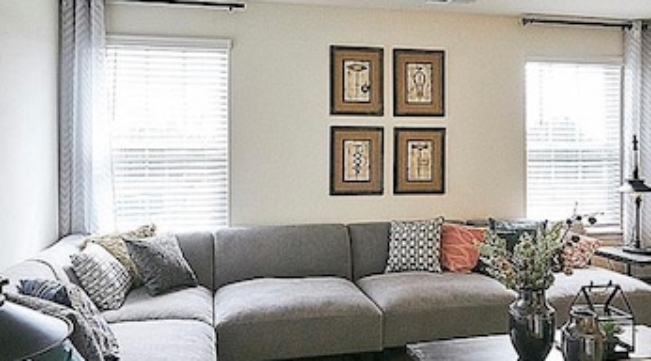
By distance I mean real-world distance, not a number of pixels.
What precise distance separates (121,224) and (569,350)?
10.4ft

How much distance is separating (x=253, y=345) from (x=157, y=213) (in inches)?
58.0

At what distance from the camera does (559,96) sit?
5205 mm

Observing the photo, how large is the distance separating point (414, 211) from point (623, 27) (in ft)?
7.61

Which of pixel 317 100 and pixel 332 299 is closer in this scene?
pixel 332 299

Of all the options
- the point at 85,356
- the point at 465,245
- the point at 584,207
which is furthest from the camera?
the point at 584,207

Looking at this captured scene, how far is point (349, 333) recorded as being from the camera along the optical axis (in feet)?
11.7

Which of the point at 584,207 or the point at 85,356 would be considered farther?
the point at 584,207

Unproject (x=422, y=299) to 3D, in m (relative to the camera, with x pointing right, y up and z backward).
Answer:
(0.57, -0.71, -3.72)

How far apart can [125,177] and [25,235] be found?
3.67ft

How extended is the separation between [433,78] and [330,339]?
7.60ft

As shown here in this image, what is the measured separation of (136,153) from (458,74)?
8.21 ft

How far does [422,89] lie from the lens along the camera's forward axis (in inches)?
192

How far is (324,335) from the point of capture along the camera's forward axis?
11.6ft

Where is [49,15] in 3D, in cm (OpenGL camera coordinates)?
(-172, 102, -396)

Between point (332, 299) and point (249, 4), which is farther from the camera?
point (249, 4)

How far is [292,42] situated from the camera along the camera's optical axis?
15.2 ft

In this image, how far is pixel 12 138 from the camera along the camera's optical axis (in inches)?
125

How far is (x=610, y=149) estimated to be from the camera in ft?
17.3

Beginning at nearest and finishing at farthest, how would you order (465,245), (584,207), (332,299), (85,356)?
(85,356), (332,299), (465,245), (584,207)

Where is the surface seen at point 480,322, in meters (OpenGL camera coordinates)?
(0.93, -0.85, -3.76)

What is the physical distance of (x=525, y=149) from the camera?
510cm

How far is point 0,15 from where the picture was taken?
119 inches
